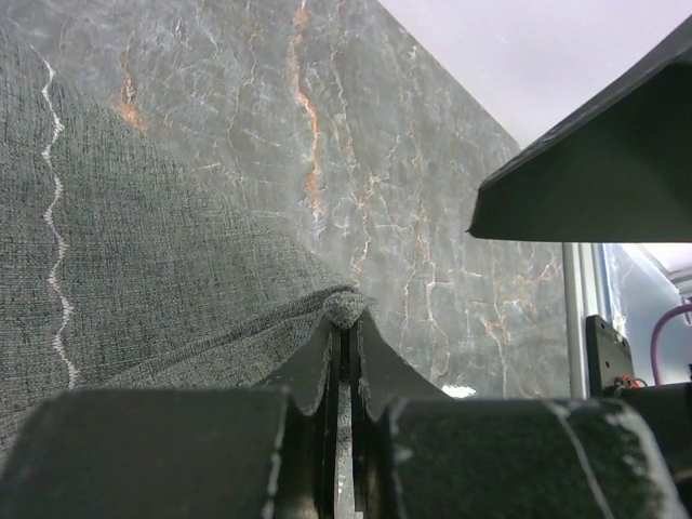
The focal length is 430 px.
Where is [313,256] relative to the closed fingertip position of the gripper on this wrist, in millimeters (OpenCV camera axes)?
(-18, -21, 70)

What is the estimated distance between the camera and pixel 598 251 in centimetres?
48.8

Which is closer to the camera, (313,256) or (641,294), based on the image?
(313,256)

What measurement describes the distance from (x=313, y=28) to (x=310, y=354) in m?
0.28

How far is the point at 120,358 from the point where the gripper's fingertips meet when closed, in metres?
0.08

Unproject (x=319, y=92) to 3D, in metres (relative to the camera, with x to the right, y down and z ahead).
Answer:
(-0.022, -0.113, 0.284)

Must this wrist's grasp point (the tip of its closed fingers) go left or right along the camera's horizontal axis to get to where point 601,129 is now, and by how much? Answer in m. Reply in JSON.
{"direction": "right", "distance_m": 0.052}

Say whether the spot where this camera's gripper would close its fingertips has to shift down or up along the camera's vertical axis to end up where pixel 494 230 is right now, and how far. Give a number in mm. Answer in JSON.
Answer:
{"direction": "up", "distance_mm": 25}

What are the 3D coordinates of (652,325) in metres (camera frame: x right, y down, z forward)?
(0.373, 0.081, 0.520)

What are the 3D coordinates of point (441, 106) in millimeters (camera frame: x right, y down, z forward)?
(81, -140, 382)

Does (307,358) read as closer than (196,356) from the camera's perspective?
Yes

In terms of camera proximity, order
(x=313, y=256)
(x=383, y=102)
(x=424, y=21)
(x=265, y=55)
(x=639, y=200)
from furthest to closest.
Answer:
(x=424, y=21)
(x=383, y=102)
(x=265, y=55)
(x=313, y=256)
(x=639, y=200)

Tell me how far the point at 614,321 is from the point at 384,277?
1.068ft

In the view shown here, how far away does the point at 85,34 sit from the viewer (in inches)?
7.65

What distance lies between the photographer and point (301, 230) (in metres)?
0.23

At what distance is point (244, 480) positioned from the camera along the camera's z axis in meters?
0.03

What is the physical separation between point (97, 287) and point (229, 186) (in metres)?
0.08

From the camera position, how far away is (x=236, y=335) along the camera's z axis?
0.18 meters

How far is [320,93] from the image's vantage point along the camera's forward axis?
0.932ft

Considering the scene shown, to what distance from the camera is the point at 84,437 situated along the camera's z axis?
0.03m

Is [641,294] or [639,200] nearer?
[639,200]

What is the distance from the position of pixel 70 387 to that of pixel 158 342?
3.2cm

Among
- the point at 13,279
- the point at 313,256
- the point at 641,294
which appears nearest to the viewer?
the point at 13,279

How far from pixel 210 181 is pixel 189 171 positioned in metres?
0.02

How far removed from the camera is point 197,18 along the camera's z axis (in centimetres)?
23.9

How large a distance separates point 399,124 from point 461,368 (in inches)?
7.36

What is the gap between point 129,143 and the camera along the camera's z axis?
0.18 metres
